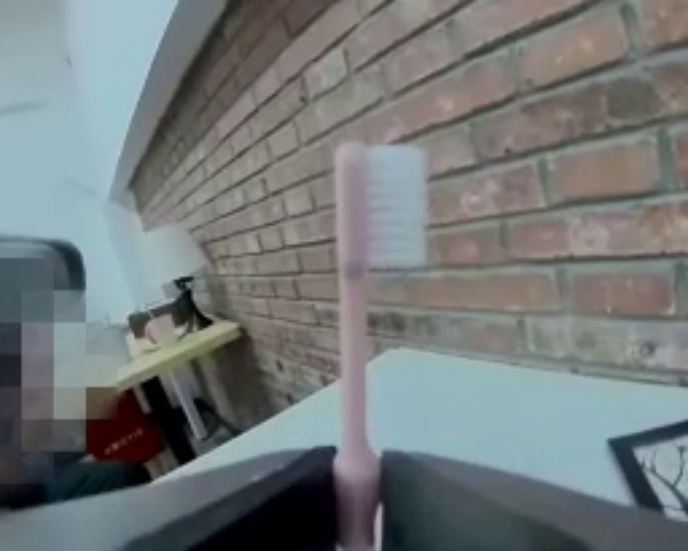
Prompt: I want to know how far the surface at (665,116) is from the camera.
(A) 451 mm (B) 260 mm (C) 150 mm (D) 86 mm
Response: B

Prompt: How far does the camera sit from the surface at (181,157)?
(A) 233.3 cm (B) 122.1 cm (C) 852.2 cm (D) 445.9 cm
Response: B

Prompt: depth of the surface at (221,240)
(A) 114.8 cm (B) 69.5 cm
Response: A

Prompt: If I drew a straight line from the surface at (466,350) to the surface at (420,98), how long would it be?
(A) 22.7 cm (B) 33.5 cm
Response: B

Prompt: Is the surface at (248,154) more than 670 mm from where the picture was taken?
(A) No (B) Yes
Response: B

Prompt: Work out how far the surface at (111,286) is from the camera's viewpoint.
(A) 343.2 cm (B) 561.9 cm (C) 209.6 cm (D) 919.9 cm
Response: C

